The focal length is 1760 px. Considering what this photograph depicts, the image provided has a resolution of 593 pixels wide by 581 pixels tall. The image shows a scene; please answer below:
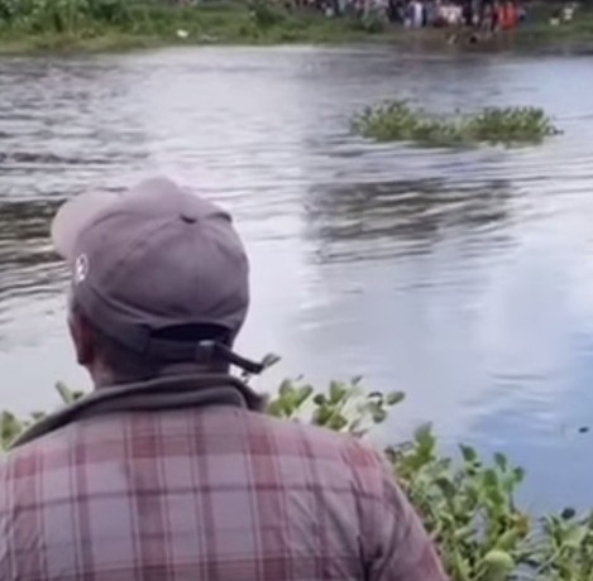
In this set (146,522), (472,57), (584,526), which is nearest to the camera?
(146,522)

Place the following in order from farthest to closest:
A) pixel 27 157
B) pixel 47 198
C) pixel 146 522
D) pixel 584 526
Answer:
pixel 27 157, pixel 47 198, pixel 584 526, pixel 146 522

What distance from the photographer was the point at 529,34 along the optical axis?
4204 centimetres

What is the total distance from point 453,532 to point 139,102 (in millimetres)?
17717

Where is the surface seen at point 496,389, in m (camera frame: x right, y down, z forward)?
(0.91, 0.45, 7.97)

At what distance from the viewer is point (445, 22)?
43.2m

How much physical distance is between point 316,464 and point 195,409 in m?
0.14

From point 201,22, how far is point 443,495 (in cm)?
3532

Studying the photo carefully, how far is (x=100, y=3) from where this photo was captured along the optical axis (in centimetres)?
3798

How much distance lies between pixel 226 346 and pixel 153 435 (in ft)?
0.41

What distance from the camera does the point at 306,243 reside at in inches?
475

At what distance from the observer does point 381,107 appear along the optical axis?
2030 centimetres

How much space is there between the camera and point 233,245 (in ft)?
6.35

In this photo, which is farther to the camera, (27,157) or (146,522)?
(27,157)

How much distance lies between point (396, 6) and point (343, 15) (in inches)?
83.9

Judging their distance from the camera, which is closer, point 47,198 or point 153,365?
point 153,365

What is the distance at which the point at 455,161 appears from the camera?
54.8 ft

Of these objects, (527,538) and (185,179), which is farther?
(185,179)

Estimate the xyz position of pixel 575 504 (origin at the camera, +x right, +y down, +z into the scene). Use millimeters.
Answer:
(1031, 791, 6485)

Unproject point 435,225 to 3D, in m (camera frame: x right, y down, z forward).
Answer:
(1.01, -0.47, 12.80)

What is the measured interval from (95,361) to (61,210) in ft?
0.65

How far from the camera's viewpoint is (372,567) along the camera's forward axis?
189 centimetres

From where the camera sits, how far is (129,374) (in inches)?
75.6
